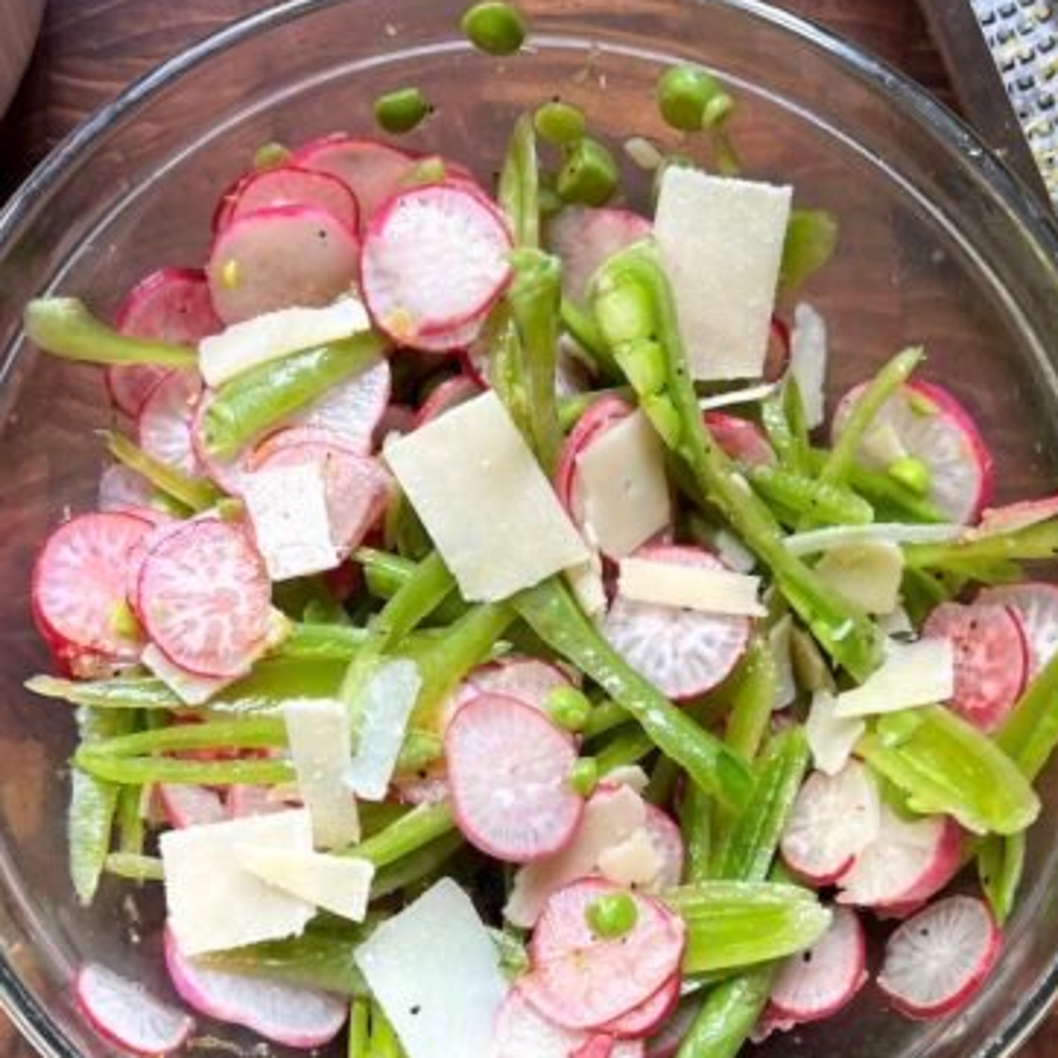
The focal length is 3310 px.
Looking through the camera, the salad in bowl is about 57.3 cm away.
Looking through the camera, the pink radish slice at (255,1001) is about 59.1 cm away.
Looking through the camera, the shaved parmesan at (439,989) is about 57.6 cm away.
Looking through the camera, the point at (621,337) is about 56.8 cm away.
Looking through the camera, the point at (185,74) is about 59.7 cm away.
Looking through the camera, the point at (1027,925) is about 60.0 cm away.
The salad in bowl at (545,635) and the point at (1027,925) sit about 10.5 cm from each other.
